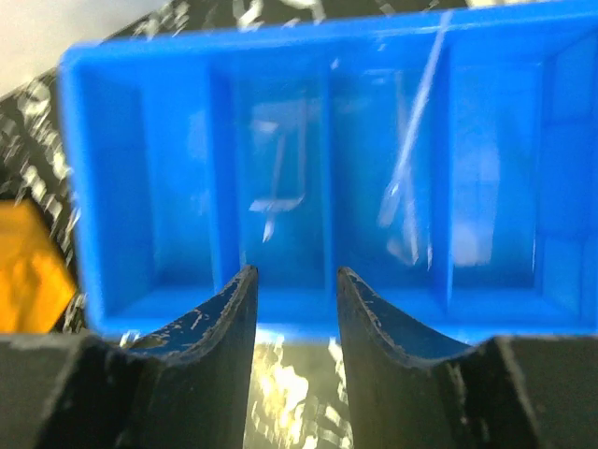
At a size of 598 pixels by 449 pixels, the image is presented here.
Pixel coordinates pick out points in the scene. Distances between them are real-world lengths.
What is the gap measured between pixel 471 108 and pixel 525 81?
43 millimetres

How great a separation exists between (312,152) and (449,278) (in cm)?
14.6

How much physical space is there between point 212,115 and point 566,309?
280mm

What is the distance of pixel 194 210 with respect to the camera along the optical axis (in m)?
0.326

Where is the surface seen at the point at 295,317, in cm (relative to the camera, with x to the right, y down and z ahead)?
(-0.5, 6.3, 26.0)

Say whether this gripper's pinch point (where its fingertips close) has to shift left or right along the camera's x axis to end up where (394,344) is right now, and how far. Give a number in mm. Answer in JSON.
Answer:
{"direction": "right", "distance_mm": 20}

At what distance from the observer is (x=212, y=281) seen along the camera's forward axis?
0.332m

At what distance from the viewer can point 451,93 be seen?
0.765 ft

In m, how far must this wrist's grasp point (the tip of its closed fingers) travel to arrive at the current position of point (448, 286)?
0.146

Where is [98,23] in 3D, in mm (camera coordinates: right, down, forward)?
(-170, -170, 300)

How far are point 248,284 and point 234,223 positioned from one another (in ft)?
0.631

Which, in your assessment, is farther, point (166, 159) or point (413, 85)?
point (166, 159)

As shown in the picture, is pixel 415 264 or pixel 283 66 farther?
pixel 415 264

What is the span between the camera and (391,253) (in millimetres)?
308

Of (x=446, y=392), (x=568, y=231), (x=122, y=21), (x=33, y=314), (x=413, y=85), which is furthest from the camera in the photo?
(x=33, y=314)

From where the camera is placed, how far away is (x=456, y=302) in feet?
0.903

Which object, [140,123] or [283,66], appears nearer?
[283,66]

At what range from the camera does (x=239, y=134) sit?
12.24 inches

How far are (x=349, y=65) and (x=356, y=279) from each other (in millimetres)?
198

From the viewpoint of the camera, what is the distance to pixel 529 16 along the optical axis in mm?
200

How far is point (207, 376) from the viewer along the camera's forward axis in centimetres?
6.6

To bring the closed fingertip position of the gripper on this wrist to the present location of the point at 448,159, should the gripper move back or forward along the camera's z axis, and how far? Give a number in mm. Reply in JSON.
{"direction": "forward", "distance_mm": 97}

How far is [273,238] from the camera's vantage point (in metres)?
0.319

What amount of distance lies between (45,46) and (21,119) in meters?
0.080

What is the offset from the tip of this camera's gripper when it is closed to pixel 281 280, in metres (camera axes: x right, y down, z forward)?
(-0.017, 0.026, 0.174)

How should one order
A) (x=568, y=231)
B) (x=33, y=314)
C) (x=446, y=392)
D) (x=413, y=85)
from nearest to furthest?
(x=446, y=392)
(x=568, y=231)
(x=413, y=85)
(x=33, y=314)

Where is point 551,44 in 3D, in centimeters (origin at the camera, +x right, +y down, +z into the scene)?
(16.4, -12.1, 23.8)
